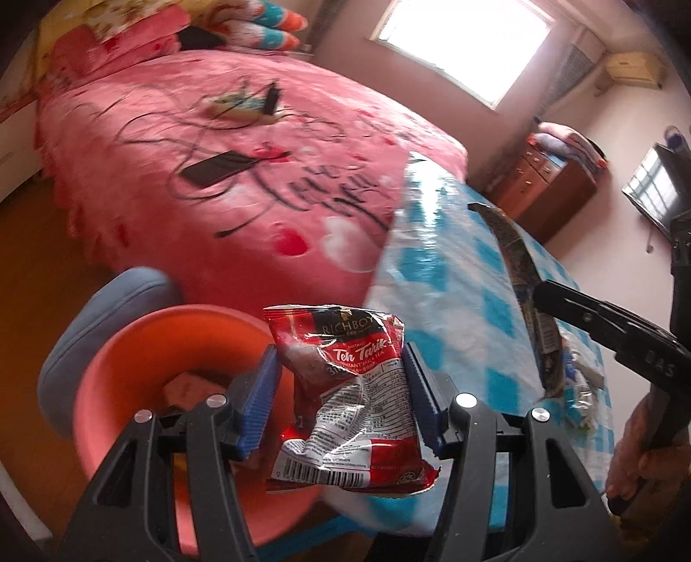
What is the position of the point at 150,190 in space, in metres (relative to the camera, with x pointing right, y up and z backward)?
(-0.291, 0.139, -0.307)

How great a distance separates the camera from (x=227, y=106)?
0.505 meters

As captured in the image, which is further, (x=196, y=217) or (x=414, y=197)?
(x=414, y=197)

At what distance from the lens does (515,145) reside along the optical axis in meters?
1.948

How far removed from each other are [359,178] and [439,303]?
377 millimetres

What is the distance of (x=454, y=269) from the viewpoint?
28.2 cm

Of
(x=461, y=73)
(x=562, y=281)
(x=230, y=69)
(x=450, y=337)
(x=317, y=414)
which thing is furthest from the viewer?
(x=461, y=73)

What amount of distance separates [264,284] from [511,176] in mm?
2390

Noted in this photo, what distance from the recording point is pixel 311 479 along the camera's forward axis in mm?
75

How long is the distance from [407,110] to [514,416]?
5.989 ft

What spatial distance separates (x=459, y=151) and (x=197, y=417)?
1529 mm

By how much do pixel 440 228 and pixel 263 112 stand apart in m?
0.513

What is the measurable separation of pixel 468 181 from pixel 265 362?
2884mm

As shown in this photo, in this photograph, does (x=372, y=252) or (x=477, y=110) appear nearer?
(x=372, y=252)

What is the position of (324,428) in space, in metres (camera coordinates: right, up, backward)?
(-0.007, -0.056, -0.090)

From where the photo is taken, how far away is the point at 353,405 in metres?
0.098

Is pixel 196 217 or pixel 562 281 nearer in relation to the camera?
pixel 196 217

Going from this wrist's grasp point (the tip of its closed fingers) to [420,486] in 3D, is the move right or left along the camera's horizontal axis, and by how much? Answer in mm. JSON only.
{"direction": "right", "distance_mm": 31}

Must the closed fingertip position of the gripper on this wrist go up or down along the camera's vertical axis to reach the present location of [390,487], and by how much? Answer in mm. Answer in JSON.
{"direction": "down", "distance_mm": 44}

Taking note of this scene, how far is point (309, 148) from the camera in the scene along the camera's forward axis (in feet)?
1.757

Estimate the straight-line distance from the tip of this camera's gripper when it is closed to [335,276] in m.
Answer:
0.196

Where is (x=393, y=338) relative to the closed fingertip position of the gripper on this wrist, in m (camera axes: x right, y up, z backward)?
(0.025, 0.008, 0.008)

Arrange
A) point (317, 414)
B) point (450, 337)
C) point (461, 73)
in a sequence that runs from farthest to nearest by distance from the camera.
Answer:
point (461, 73), point (450, 337), point (317, 414)

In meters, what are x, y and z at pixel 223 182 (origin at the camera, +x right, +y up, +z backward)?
(-0.183, 0.154, -0.359)

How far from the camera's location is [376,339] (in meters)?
0.122

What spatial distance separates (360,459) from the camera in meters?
0.081

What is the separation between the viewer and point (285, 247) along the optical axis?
1.037ft
